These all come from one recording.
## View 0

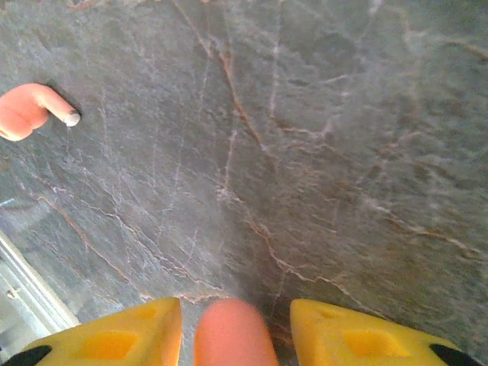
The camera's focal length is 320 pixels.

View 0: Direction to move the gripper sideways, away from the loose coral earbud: right.
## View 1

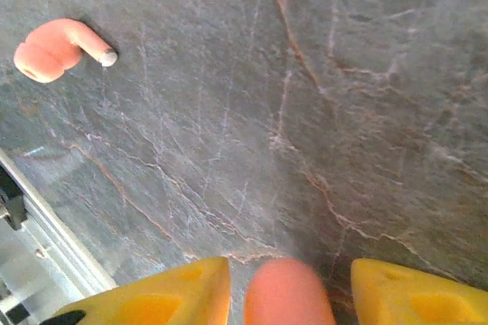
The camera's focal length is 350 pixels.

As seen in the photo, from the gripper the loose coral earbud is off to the left.
